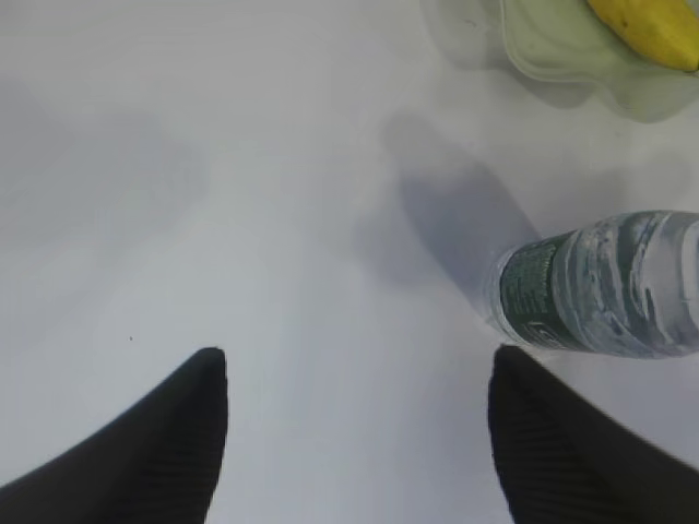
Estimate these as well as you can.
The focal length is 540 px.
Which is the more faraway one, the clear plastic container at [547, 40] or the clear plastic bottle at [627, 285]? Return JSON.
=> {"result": "clear plastic container"}
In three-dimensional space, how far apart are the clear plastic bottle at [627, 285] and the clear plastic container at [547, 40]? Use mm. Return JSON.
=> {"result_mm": 198}
